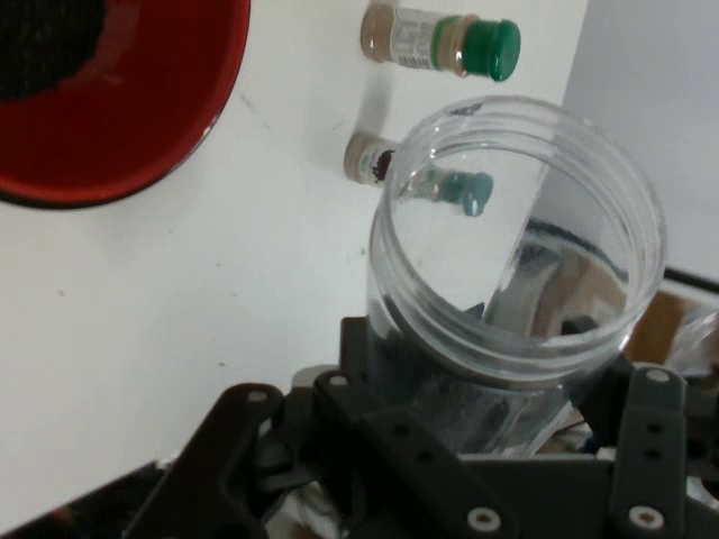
Of the spot at pixel x=656, y=75 and the spot at pixel x=227, y=43, which is a longer way from the camera?
the spot at pixel x=656, y=75

So how far away from us is the red bowl at x=147, y=125 in this picture? Report lengths in centimetres. A rough figure will do. Write numbers in words.
twenty-nine centimetres

Seen from the camera, which is farther off, the spot at pixel x=421, y=460 or the spot at pixel x=166, y=100?
the spot at pixel x=166, y=100

What's the distance from my viewpoint to the spot at pixel x=249, y=286? Report lengths in centimetres. A rough figure will do. Write numbers in words.
forty-five centimetres

Determine the distance from the red bowl at x=147, y=125 to the spot at pixel x=263, y=489. Report lengths in centimetres. A rough figure will do. Write numbers in words.
twenty centimetres

At what distance from the camera does the spot at pixel x=263, y=489 appear? Report lengths in centimetres. A rough figure will do. Write numbers in words.
thirteen centimetres

